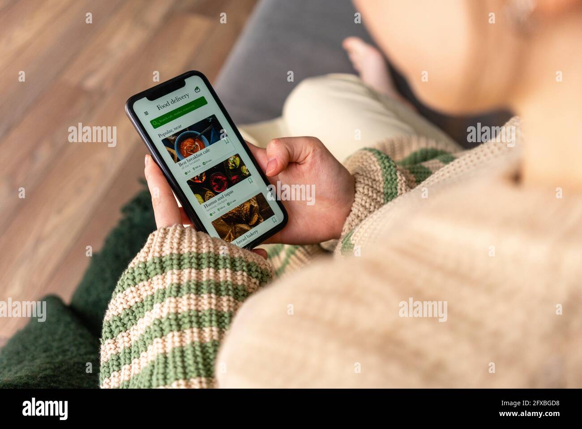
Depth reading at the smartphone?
about 0.549m
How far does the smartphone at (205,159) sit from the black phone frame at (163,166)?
about 0.035m
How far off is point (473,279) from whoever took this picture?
about 0.328m
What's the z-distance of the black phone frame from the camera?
about 0.534m
